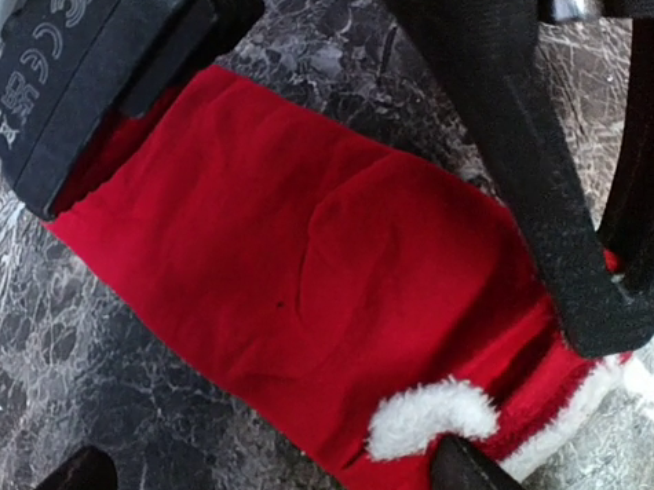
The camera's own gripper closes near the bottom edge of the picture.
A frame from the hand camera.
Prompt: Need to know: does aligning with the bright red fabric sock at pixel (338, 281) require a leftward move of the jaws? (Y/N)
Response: N

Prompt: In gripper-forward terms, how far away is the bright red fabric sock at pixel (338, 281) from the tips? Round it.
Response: It's 4 centimeters.

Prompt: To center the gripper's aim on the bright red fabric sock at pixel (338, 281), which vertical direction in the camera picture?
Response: Up in the wrist-cam view.

